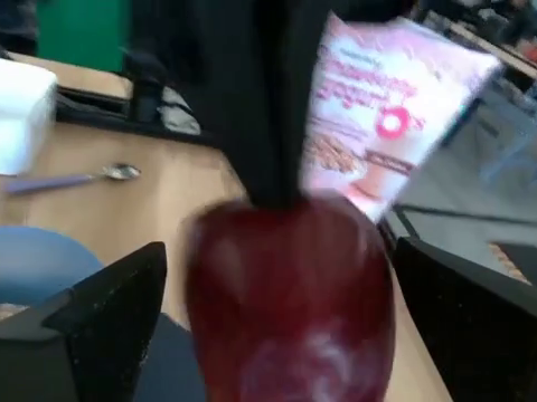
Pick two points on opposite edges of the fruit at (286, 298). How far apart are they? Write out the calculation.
Real size ≈ 5.8 cm
Opposite edges: (186, 298), (393, 298)
Size in pixels = 393 − 186 = 207 px
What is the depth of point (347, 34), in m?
0.40
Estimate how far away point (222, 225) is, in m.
0.10
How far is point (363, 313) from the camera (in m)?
0.09
